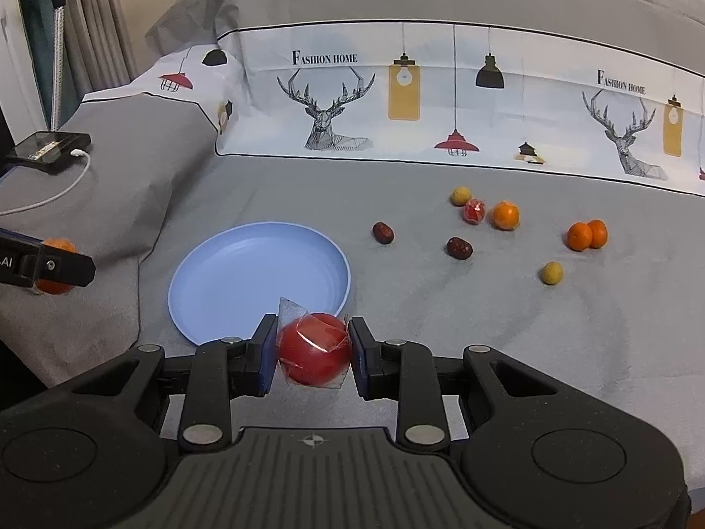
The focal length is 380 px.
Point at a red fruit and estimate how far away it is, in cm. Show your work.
Pixel: (313, 345)
Edge pixels: (314, 313), (314, 386)
Size in the image = 386 - 313 = 73 px
True size ≈ 2.6 cm
Distance from the camera = focal length × true size / size in the image = 380 × 2.6 / 73 = 13.5 cm
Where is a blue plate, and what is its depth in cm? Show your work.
Pixel: (235, 277)
Edge pixels: (168, 302), (345, 255)
Size in the image = √((345 - 168)² + (302 - 255)²) = 183 px
True size ≈ 20.0 cm
Distance from the camera = focal length × true size / size in the image = 380 × 20.0 / 183 = 41.5 cm
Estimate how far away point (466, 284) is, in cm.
39.1
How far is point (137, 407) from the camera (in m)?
0.064
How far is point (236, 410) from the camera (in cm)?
30.6
